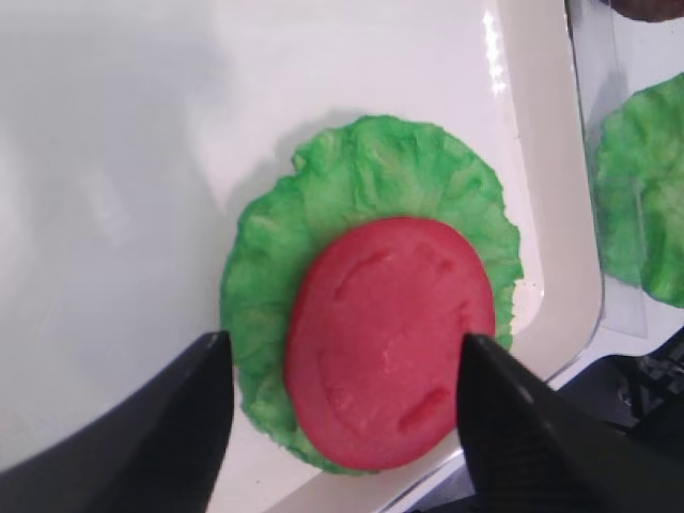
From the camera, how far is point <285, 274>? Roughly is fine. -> 0.15 m.
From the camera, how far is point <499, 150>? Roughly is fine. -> 0.22 m.
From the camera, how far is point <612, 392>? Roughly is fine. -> 1.58 m.
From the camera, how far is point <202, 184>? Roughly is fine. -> 0.16 m.
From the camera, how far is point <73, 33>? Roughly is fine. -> 0.14 m.
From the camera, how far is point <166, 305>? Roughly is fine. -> 0.16 m.
